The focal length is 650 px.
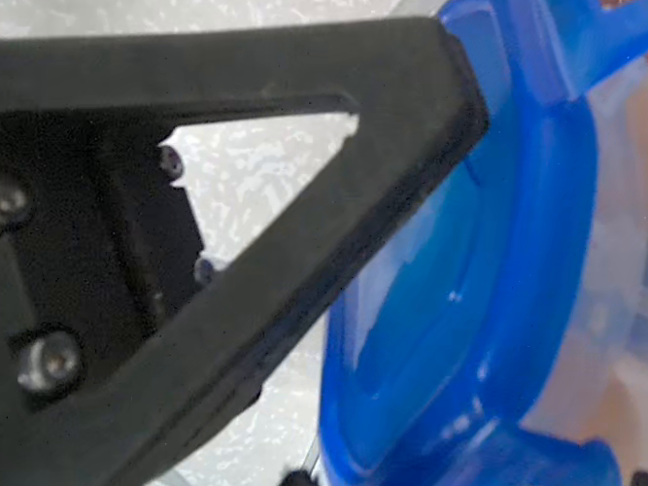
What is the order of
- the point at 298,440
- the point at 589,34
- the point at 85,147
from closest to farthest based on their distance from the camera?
the point at 589,34 → the point at 85,147 → the point at 298,440

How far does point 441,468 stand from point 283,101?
52 millimetres

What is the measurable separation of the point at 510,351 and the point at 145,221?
6.4cm

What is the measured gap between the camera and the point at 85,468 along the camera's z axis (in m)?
0.094

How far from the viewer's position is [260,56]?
9.2 cm

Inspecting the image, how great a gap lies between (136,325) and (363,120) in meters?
0.047

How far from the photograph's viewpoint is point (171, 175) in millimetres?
129

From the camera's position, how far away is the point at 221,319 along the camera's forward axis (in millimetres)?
93

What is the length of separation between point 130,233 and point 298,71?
0.134 feet

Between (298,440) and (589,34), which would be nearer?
(589,34)

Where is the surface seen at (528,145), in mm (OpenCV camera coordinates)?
(27, -12, 84)

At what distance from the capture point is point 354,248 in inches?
3.59

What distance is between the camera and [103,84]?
96 millimetres

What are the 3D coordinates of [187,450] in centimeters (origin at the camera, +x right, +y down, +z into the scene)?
(-1.7, 2.6, 10.2)

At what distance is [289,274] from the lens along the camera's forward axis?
0.299 ft

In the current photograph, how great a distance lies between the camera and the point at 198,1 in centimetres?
45.9

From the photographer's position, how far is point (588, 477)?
0.302 feet

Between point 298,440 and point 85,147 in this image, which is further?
point 298,440

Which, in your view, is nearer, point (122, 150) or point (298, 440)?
point (122, 150)

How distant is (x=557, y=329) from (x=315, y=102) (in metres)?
0.043

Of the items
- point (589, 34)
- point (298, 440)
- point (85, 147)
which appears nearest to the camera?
point (589, 34)

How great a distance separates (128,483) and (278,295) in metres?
0.029

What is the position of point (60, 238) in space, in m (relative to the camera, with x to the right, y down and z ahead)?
(-0.036, -0.002, 0.104)
